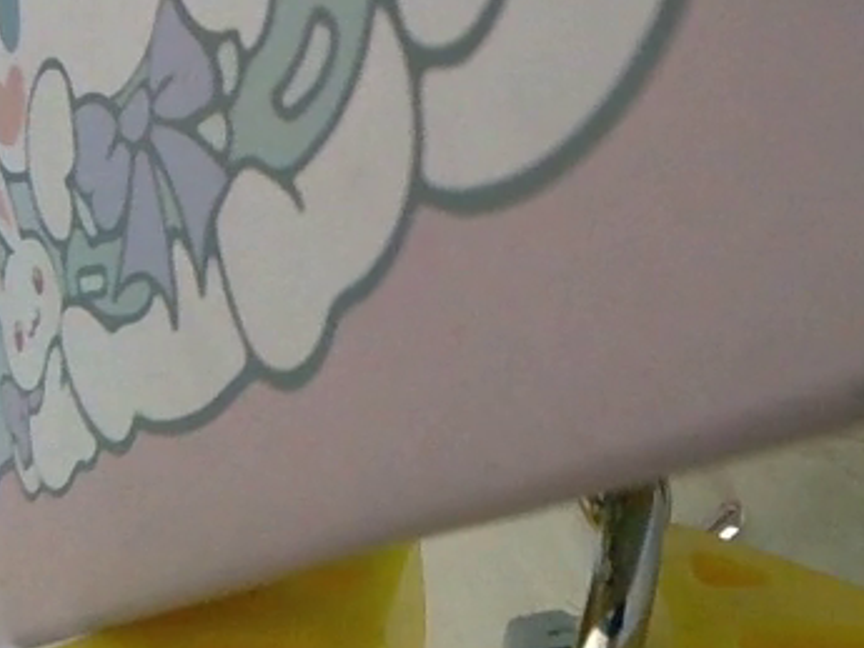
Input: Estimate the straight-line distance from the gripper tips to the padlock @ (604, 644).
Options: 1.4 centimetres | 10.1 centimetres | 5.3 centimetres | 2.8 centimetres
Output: 1.4 centimetres
